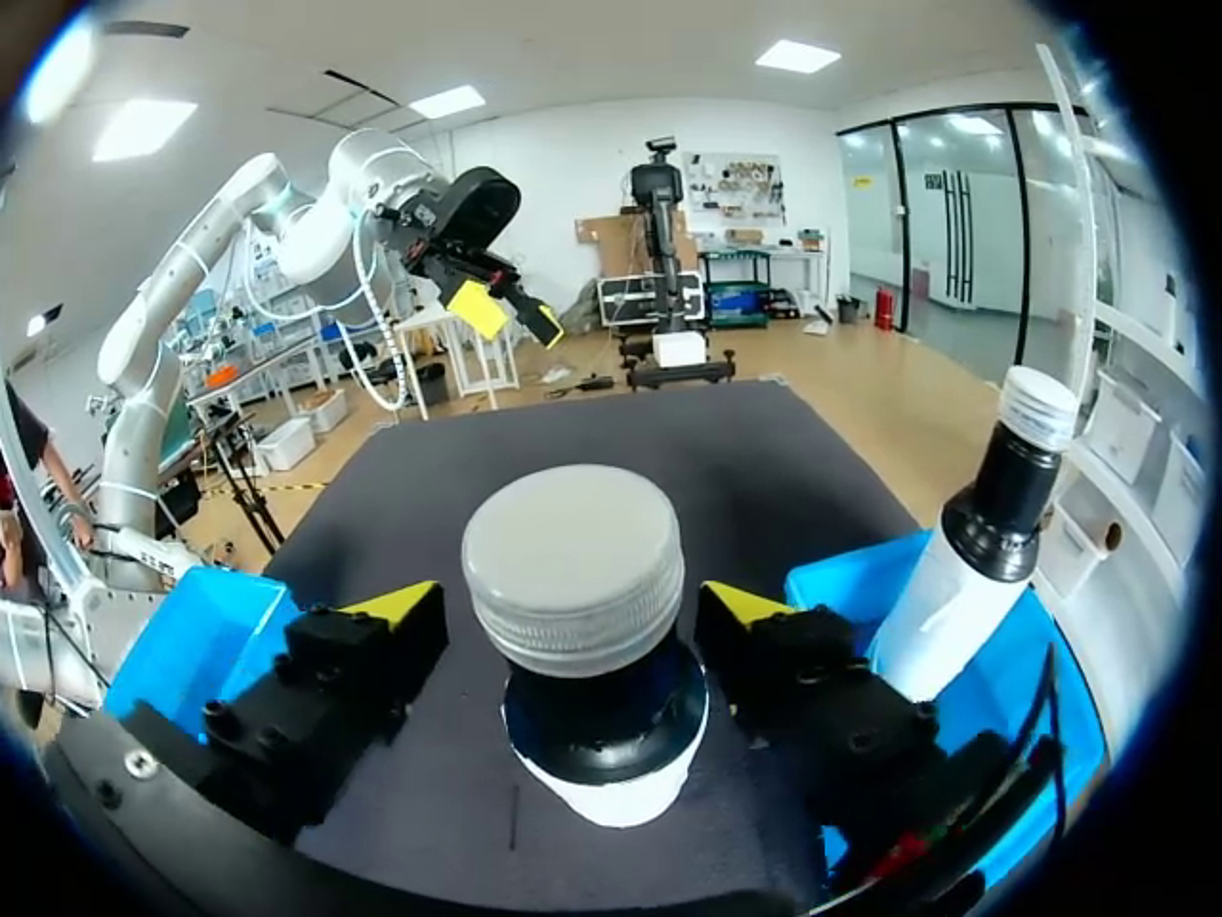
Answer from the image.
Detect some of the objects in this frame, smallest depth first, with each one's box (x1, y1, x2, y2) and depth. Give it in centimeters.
- black tripod: [621, 138, 735, 392]; 195.3 cm
- white storage box: [256, 416, 315, 472]; 222.0 cm
- white storage box: [653, 331, 706, 369]; 235.0 cm
- white storage box: [306, 390, 348, 434]; 262.0 cm
- red fire extinguisher: [874, 288, 894, 331]; 304.1 cm
- white pegboard: [684, 153, 785, 224]; 340.2 cm
- cardboard sheet: [575, 212, 697, 277]; 351.4 cm

